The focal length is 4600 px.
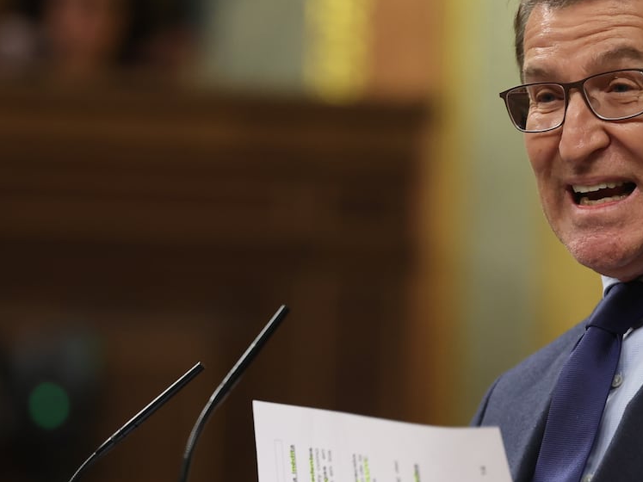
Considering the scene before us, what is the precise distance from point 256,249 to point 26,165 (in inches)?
22.6

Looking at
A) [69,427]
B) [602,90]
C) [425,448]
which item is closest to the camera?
[425,448]

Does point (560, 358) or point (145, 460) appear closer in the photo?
point (560, 358)

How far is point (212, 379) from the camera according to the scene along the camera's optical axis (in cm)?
1054

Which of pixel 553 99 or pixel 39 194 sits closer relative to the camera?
pixel 553 99

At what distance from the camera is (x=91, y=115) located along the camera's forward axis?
35.5 feet

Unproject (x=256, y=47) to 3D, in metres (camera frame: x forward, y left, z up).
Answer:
(15.38, 0.22, 0.64)

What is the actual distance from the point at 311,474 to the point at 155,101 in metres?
7.48

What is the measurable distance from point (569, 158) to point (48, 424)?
20.4 ft

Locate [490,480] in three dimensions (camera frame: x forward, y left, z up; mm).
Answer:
(3367, -124, -176)

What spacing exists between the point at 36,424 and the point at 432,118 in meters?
1.50

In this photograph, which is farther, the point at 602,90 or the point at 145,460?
the point at 145,460

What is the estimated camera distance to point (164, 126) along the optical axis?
35.6 ft

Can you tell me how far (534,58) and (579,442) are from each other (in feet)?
1.15

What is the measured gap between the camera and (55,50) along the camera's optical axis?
1155 cm

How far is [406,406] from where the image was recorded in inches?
430

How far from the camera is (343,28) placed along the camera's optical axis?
13530 mm

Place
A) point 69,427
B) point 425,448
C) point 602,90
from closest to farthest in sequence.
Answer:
point 425,448 < point 602,90 < point 69,427

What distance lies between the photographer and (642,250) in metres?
4.05

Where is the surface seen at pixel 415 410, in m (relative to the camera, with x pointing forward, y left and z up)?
(11.32, -0.23, -0.42)

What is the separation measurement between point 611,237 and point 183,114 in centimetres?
685

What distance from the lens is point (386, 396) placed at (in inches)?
423

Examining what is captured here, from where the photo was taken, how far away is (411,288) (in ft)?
35.8
